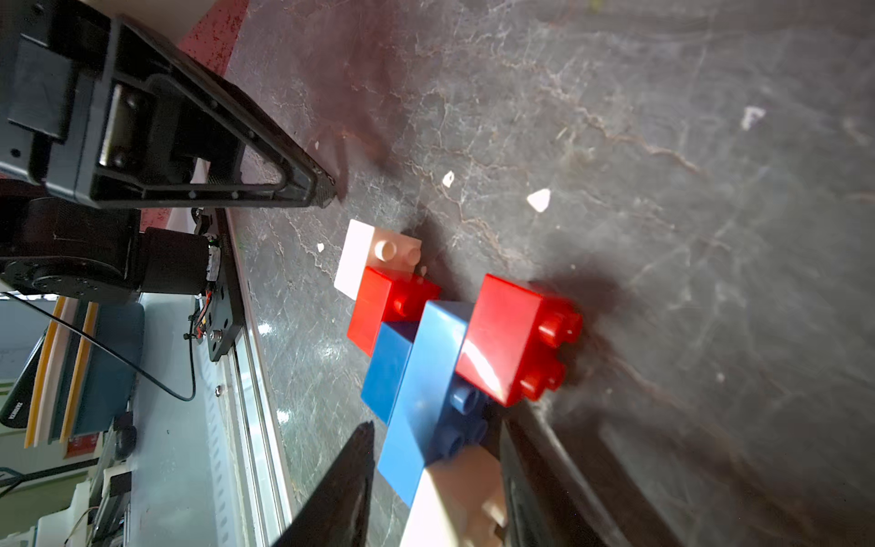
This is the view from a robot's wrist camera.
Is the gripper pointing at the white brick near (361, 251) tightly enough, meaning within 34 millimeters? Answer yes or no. no
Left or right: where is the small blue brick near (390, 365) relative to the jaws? left
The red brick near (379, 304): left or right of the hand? left
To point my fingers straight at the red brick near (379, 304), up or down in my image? up
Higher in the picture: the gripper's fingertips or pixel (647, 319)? pixel (647, 319)
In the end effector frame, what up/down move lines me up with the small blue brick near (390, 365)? 4 millimeters up
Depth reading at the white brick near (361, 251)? about 138 millimeters
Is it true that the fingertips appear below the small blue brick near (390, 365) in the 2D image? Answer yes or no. yes
